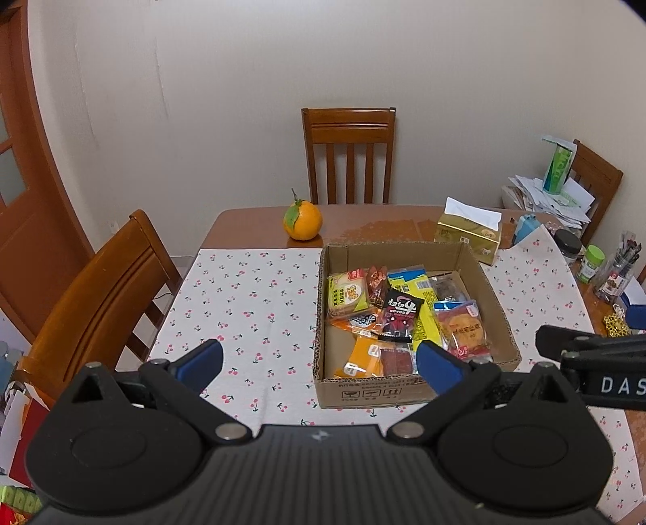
### Estimate, in the real 3D scene, the distance from the yellow packet at <424, 328> to the cardboard box at <454, 228>.
about 24.2cm

### What width must the gripper clear to close on the orange?
about 7.5cm

